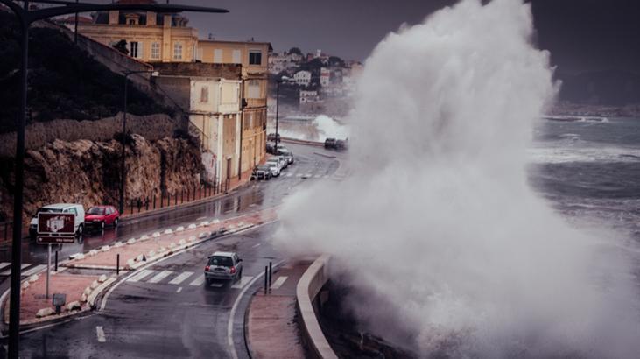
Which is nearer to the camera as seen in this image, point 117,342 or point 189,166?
point 117,342

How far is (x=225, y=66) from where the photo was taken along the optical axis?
2704 inches

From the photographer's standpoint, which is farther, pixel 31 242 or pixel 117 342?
pixel 31 242

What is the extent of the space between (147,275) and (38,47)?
122 ft

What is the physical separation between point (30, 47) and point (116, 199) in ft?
67.2

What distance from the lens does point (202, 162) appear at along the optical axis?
6238cm

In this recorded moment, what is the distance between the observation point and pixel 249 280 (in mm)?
31031

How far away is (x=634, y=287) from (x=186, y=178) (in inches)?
1226

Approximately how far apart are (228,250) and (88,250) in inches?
239

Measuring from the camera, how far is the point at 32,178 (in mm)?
41406

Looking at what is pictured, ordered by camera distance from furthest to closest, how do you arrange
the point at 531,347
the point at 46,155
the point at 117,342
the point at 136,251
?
the point at 46,155, the point at 136,251, the point at 531,347, the point at 117,342

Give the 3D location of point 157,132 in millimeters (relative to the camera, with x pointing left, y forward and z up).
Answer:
(11210, 56938, 3224)

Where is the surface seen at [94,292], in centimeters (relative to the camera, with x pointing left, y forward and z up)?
(752, 2753, -377)

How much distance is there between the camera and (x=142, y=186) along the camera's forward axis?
52094 mm

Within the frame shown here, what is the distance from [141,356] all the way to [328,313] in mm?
11282

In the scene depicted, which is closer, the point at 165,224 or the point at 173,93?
the point at 165,224

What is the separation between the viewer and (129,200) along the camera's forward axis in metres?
50.4

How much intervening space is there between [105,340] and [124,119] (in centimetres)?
2615

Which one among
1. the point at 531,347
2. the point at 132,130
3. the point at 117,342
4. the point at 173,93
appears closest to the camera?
the point at 117,342

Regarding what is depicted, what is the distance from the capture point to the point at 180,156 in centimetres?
5806

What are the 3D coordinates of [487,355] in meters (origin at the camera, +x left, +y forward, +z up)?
(-5.54, 27.41, -5.85)

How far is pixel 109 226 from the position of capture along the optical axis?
42344 millimetres

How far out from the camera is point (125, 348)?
70.7ft
